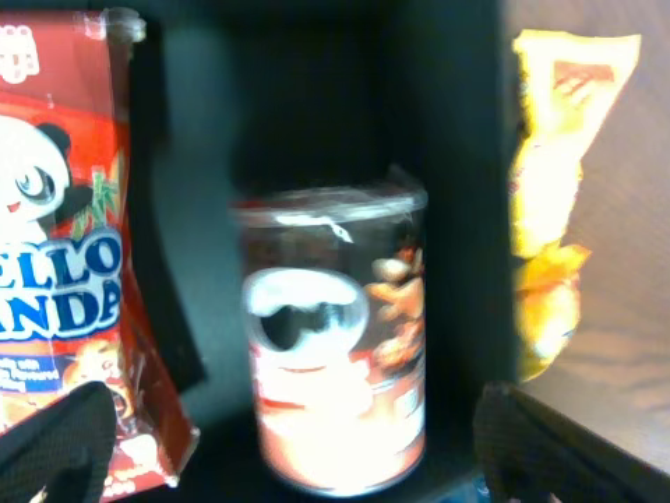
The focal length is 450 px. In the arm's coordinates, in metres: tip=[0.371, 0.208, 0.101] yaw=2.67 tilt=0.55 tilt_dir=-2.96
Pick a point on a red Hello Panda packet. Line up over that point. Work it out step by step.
Red Hello Panda packet: at (6, 266)
Going straight down, the gripper lands at: (175, 305)
Gap right in the picture ≈ -0.055 m
Gap up in the picture ≈ 0.027 m
Picture right, in the arm's axes = (cos(yaw), sin(yaw)) = (cos(2.67), sin(2.67)) = (-0.891, 0.454)
Picture up, in the arm's axes = (-sin(yaw), cos(yaw)) = (-0.454, -0.891)
Move = gap right × picture right + gap up × picture up = -0.055 × (-0.891, 0.454) + 0.027 × (-0.454, -0.891) = (0.037, -0.049) m
New position = tip + move = (0.371, 0.208) + (0.037, -0.049) = (0.408, 0.159) m
Distance to move = √(0.037² + (-0.049)²) = 0.061 m
Lined up before moving (within 0.02 m)? 0.061 ≥ 0.02, so no
